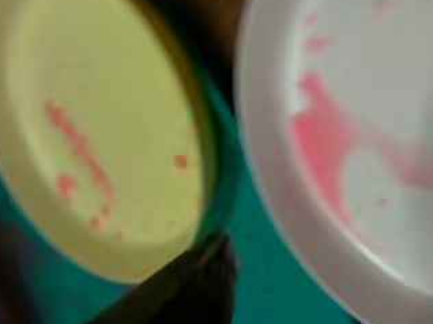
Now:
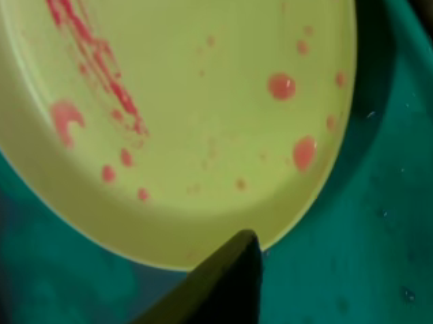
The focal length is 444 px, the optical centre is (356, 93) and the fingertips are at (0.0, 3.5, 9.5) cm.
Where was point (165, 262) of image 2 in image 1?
[131, 280]
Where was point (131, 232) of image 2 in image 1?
[112, 261]
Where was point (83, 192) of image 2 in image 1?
[82, 236]
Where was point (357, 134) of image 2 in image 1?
[228, 185]
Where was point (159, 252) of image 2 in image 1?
[132, 272]
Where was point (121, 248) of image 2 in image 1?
[105, 273]
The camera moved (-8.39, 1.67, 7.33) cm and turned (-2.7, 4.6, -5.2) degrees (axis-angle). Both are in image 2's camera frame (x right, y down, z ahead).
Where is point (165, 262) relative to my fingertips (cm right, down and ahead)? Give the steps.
Match in image 1: (131, 280)
Lens distortion: small
With the camera's turn undone = (131, 280) rotated by (2.7, -4.6, 5.2) degrees = (73, 241)
Shift in x = 73 - 165 = -92 px
Pixels from centre = 73 - 356 = -283 px
Depth = (focal length * move right - pixels from centre * move ahead) / shift = (444 * (-8.39) - (-283) * 7.33) / (-92) = (-3725.16 - (-2074.39)) / (-92) = -1650.77 / (-92) = 17.9 cm
Right of the camera = (x - centre x) * depth / focal length = (165 - 356) * 17.9 / 444 = -7.7 cm
Down from the camera = (y - centre y) * depth / focal length = (262 - 93) * 17.9 / 444 = 6.8 cm
Offset = (right, down, depth) - fingertips = (-7.7, 6.8, 17.9) - (0.0, 3.5, 9.5) = (-7.7, 3.3, 8.4) cm
Between the fingers? no
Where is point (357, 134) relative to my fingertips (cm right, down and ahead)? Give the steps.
Match in image 1: (228, 185)
Lens distortion: small
With the camera's turn undone = (228, 185) rotated by (2.7, -4.6, 5.2) degrees = (183, 152)
Shift in x = 183 - 357 = -174 px
Pixels from centre = 183 - 356 = -173 px
Depth = (focal length * move right - pixels from centre * move ahead) / shift = (444 * (-8.39) - (-173) * 7.33) / (-174) = (-3725.16 - (-1268.09)) / (-174) = -2457.07 / (-174) = 14.1 cm
Right of the camera = (x - centre x) * depth / focal length = (357 - 356) * 14.1 / 444 = 0.0 cm
Down from the camera = (y - centre y) * depth / focal length = (134 - 93) * 14.1 / 444 = 1.3 cm
Offset = (right, down, depth) - fingertips = (0.0, 1.3, 14.1) - (0.0, 3.5, 9.5) = (0.0, -2.2, 4.6) cm
Between the fingers? no
